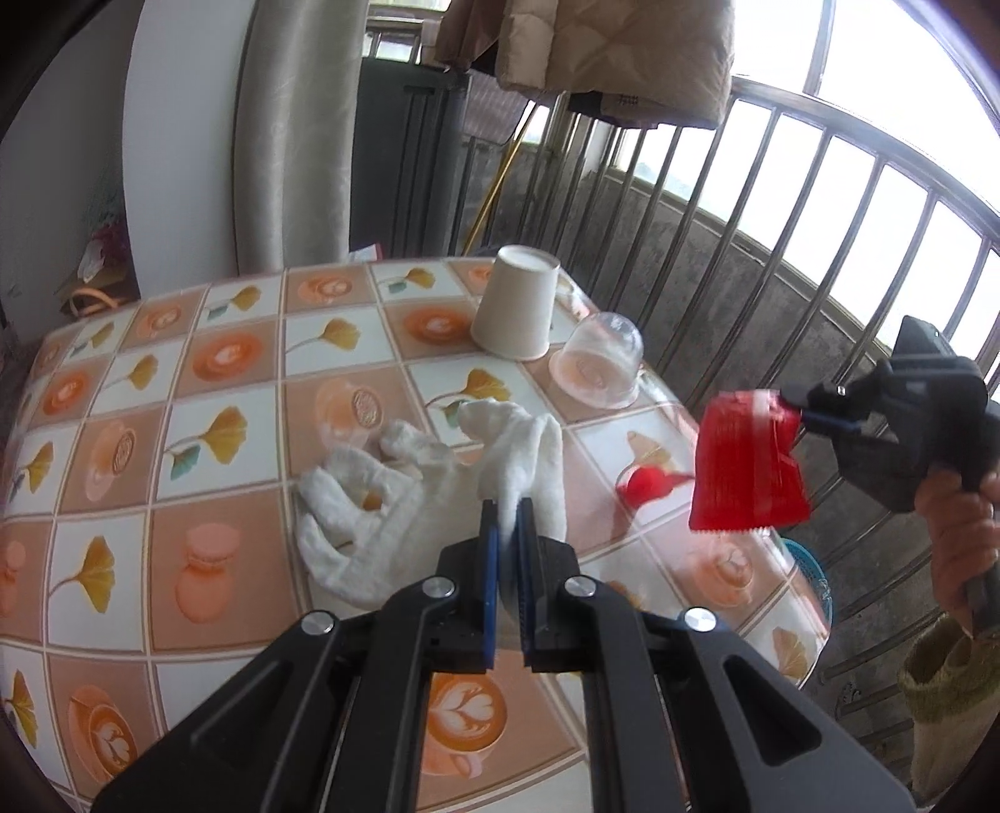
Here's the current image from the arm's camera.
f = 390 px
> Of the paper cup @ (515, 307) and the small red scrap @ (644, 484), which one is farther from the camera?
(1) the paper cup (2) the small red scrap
(1) the paper cup
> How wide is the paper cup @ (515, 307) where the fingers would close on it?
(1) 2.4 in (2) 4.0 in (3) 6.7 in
(1) 2.4 in
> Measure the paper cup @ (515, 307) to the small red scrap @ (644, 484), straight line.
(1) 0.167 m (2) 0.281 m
(1) 0.167 m
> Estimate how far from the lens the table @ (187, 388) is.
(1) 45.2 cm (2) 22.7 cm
(2) 22.7 cm
